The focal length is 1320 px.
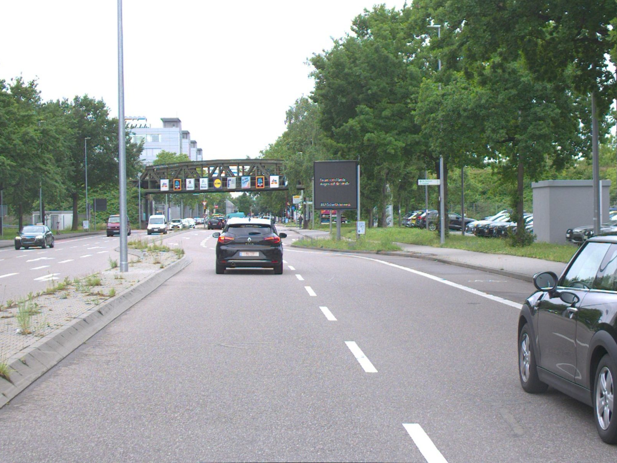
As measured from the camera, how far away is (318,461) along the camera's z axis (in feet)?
27.0

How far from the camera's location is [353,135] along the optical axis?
66838 mm

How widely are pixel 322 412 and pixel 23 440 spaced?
8.12 feet

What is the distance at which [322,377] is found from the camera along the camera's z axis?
12369 millimetres

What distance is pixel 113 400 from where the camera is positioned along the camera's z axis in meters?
10.8

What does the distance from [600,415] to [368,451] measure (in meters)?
1.93

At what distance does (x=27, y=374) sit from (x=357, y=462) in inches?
156

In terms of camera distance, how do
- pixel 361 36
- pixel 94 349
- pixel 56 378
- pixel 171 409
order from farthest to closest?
pixel 361 36 > pixel 94 349 > pixel 56 378 > pixel 171 409

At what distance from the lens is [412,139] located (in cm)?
6539

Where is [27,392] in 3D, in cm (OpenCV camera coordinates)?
(-230, 131, 1082)

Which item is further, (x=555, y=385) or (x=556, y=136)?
(x=556, y=136)

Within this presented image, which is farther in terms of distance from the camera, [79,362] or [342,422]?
[79,362]

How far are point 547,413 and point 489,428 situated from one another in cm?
94

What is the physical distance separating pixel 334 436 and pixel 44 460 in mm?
2052

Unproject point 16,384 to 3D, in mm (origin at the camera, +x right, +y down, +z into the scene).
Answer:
(-2392, 1242, 10806)

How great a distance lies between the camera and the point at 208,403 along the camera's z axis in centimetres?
1063

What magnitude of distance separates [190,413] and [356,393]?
6.02 ft

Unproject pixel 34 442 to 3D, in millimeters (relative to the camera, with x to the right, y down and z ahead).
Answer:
(-1815, 1389, 8735)

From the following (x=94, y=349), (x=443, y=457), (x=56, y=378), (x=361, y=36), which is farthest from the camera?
(x=361, y=36)

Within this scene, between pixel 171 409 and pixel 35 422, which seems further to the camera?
pixel 171 409

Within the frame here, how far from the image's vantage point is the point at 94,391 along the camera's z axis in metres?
11.2

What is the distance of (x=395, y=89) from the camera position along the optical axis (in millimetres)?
66008

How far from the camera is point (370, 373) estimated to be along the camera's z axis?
12868 millimetres
